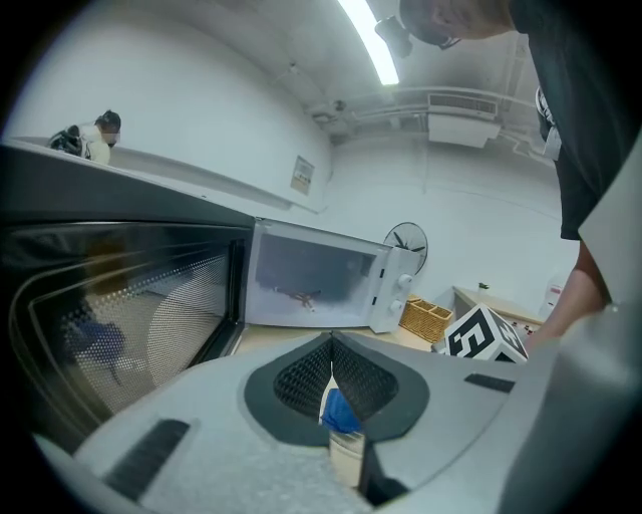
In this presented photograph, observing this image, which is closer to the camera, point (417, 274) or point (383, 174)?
point (417, 274)

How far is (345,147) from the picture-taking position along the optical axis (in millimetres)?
2619

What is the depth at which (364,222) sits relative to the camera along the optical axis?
245.5cm

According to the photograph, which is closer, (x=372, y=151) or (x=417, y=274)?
(x=417, y=274)

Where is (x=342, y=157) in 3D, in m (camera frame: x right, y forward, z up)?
(0.333, 2.658, 1.973)

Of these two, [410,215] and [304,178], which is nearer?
[410,215]

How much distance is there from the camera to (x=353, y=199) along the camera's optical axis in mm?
2554

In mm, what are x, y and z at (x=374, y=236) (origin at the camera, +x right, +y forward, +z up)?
(791, 2370, 338)

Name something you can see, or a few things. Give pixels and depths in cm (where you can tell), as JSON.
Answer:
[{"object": "wicker basket", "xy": [426, 319], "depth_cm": 40.9}, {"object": "blue cloth", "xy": [339, 410]}, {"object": "microwave", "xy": [322, 285], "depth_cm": 57.8}]

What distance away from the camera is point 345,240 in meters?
0.338

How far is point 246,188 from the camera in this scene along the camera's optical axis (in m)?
1.723

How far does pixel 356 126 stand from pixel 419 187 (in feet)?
5.129

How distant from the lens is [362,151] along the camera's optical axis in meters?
2.442

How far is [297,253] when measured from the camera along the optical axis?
1.859ft

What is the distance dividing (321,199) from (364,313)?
2.763 meters

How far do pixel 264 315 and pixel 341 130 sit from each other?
323.0 centimetres

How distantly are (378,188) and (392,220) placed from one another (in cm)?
60.6

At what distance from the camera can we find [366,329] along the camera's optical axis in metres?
0.417
